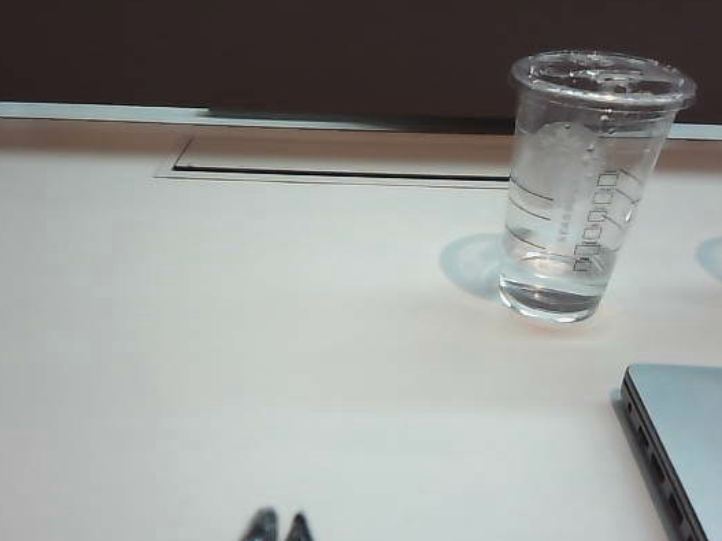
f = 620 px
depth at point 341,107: 68.3 cm.
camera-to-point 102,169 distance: 58.9 cm.
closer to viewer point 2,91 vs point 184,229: Point 184,229.
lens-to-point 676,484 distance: 26.9 cm.
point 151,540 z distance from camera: 25.2 cm.
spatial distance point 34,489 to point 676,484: 28.0 cm.
